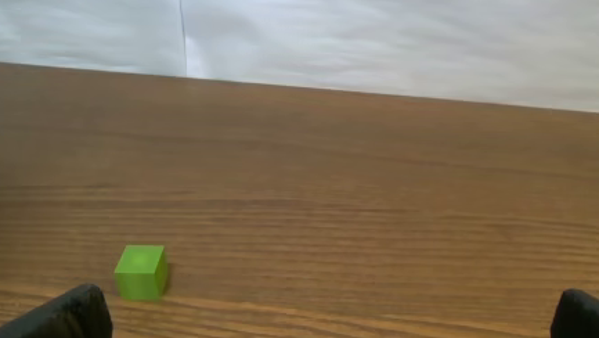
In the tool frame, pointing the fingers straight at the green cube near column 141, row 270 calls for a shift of 12.7 cm to the left and 12.5 cm down.
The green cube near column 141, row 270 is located 23.9 cm from the end effector's fingertips.
